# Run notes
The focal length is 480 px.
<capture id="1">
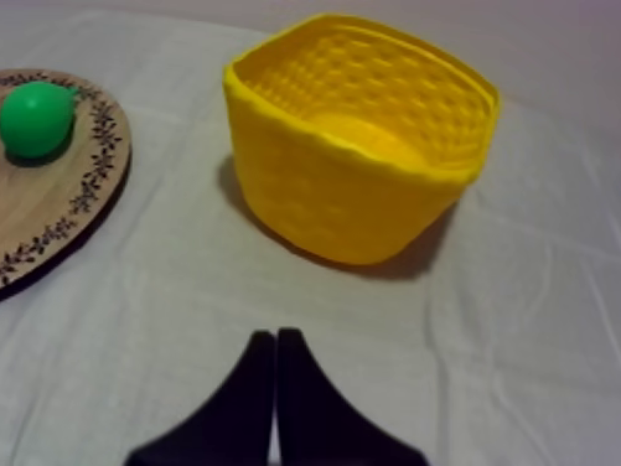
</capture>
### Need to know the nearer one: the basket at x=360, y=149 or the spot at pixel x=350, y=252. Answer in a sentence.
Of the basket at x=360, y=149 and the spot at pixel x=350, y=252, the one in front from the camera's view is the basket at x=360, y=149.

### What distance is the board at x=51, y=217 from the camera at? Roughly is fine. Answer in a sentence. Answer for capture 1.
The board at x=51, y=217 lies at roughly 31 centimeters from the camera.

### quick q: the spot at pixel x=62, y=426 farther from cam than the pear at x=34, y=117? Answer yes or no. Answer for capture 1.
No

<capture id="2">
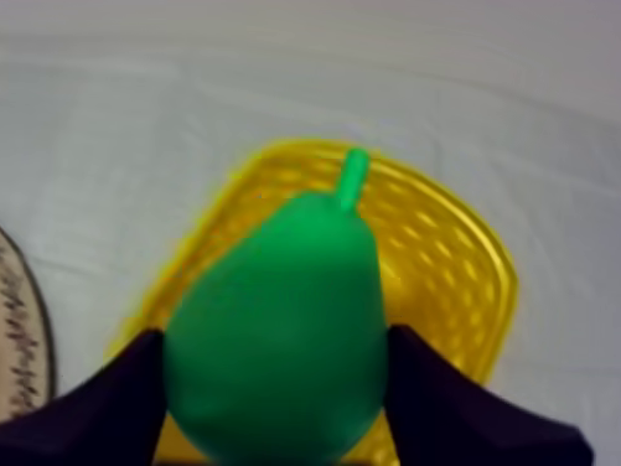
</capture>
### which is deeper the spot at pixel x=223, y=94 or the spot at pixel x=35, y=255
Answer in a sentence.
Between the spot at pixel x=35, y=255 and the spot at pixel x=223, y=94, the one that lies farther from the camera is the spot at pixel x=223, y=94.

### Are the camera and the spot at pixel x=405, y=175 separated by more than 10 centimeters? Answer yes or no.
Yes

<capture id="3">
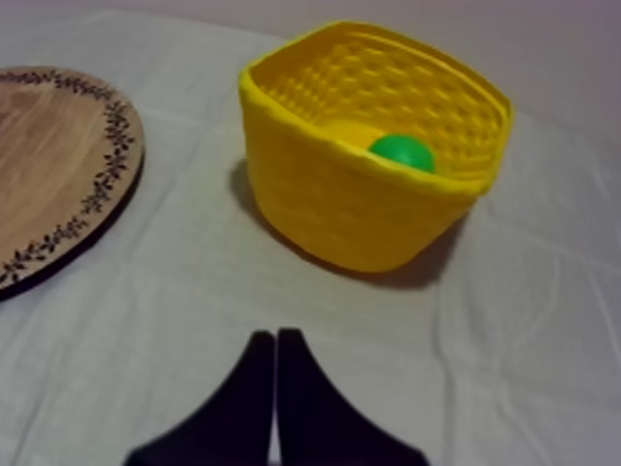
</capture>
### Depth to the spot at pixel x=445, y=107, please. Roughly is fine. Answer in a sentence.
From where the picture was taken, the spot at pixel x=445, y=107 is about 44 centimeters away.

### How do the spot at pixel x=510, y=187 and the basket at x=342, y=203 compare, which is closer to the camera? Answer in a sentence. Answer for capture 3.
Looking at the spot at pixel x=510, y=187 and the basket at x=342, y=203, the camera sits closer to the basket at x=342, y=203.

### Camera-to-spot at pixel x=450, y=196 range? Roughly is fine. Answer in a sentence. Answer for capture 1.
The spot at pixel x=450, y=196 has a depth from the camera of 29 centimeters.

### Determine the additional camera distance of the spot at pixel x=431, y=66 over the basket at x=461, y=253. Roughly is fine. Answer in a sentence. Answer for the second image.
Along the optical axis, the spot at pixel x=431, y=66 is offset behind the basket at x=461, y=253 by 13 centimeters.

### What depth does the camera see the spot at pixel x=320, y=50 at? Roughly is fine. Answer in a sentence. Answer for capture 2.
The camera is separated from the spot at pixel x=320, y=50 by 42 centimeters.

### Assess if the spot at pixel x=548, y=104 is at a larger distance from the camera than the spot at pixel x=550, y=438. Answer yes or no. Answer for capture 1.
Yes

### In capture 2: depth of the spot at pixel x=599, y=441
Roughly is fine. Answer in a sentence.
The spot at pixel x=599, y=441 appears at a camera distance of 33 centimeters.

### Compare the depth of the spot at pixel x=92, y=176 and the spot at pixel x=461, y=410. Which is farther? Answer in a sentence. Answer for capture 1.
Given the spot at pixel x=92, y=176 and the spot at pixel x=461, y=410, the farther one from the lens is the spot at pixel x=92, y=176.

